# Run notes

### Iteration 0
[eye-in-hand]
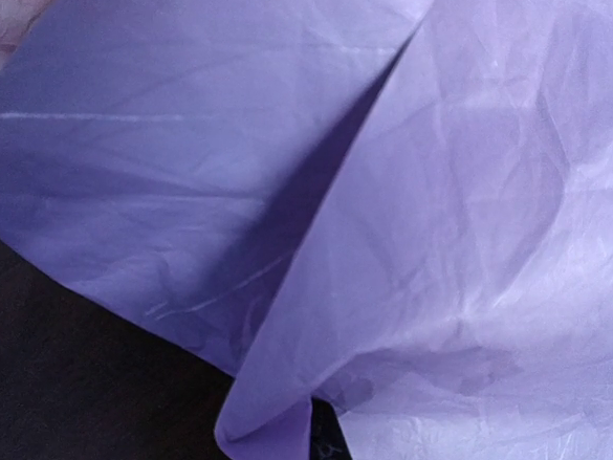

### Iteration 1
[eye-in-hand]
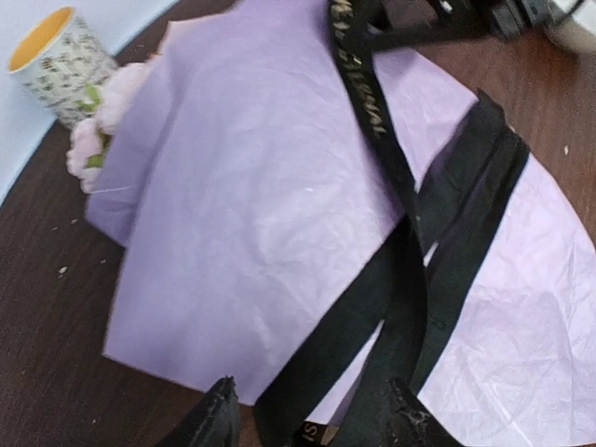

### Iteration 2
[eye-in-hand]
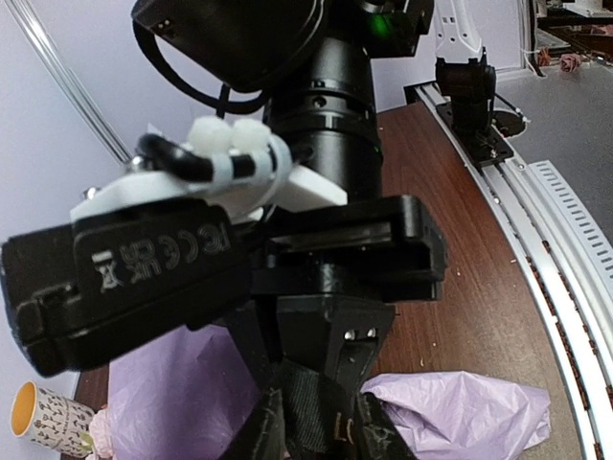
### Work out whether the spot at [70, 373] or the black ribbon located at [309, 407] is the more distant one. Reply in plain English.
It would be the spot at [70, 373].

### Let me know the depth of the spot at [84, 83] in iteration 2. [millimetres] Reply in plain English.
The camera is 579 millimetres from the spot at [84, 83] in iteration 2.

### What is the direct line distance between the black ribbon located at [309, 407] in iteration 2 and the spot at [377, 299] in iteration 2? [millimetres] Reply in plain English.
It comes to 51 millimetres.

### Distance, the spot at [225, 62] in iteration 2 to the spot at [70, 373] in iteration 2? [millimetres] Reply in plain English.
I get 626 millimetres.

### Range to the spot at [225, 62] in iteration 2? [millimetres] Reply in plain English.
Around 102 millimetres.

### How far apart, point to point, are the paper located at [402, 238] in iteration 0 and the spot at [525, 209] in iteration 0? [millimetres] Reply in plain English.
Best guess: 41 millimetres.

